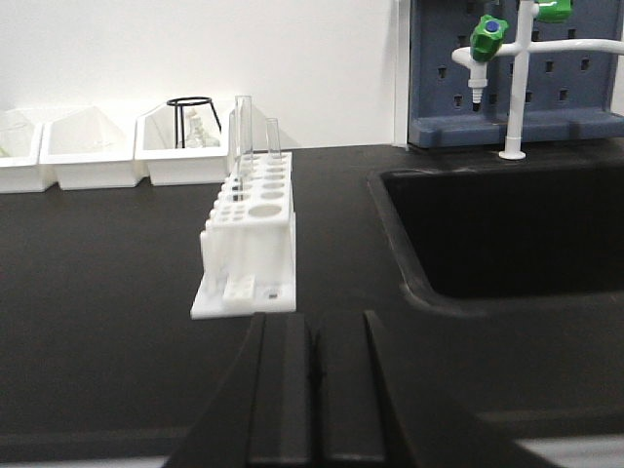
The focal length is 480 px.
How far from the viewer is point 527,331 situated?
1.375 feet

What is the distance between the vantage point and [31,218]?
28.63 inches

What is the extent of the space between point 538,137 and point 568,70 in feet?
0.535

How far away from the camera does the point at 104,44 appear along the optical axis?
0.962 m

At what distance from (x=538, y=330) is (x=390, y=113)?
2.205 ft

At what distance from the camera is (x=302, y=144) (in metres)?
1.038

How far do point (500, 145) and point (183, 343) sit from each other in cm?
73.7

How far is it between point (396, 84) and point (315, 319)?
0.670 meters

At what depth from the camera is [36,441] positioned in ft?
1.111

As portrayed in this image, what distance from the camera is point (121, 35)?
95.6cm

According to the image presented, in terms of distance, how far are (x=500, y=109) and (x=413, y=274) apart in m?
0.607

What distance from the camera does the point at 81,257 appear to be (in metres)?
0.596

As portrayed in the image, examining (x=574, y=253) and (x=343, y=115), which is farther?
(x=343, y=115)

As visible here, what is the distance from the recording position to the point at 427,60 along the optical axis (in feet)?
3.104

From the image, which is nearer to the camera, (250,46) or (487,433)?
(487,433)

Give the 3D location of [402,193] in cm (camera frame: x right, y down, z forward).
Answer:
(15.7, -4.6, 84.4)

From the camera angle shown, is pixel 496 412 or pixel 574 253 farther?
pixel 574 253

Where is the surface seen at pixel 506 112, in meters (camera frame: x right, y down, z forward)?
(0.392, -0.216, 0.983)

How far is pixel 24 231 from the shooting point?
2.245ft

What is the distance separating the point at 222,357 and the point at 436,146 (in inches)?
25.56

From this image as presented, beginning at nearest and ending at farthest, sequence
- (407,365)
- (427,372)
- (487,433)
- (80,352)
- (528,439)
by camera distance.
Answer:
(487,433) → (407,365) → (528,439) → (427,372) → (80,352)

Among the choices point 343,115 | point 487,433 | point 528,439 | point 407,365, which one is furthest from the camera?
point 343,115

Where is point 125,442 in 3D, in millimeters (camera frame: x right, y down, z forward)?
(-128, 153, 337)
